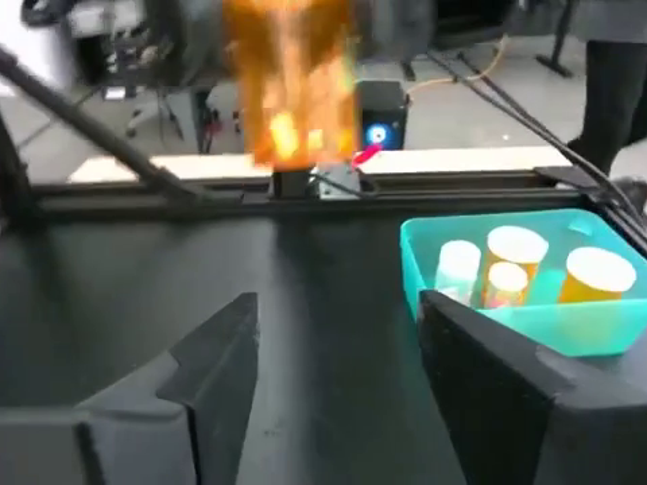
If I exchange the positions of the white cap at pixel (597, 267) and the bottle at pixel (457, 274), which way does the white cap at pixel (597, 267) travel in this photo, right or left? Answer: left
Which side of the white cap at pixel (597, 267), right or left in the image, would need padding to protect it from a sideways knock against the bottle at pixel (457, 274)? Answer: left
